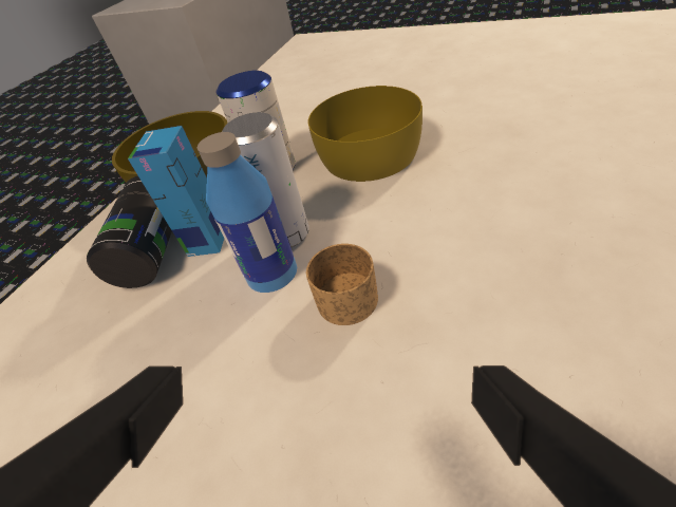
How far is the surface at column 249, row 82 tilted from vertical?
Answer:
89 deg
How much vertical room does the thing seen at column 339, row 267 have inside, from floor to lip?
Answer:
37 millimetres
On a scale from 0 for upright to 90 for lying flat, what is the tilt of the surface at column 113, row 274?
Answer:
0 deg
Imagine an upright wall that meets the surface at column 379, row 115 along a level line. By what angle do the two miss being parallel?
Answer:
12 deg
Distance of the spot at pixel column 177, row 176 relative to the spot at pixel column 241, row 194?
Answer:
96 millimetres
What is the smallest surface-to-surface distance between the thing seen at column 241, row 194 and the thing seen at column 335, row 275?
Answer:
35 millimetres
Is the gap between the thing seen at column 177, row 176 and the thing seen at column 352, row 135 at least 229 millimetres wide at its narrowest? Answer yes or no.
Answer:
no
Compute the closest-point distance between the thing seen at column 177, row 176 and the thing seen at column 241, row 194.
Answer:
47 millimetres
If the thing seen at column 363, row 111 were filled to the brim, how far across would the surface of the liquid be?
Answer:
137 millimetres
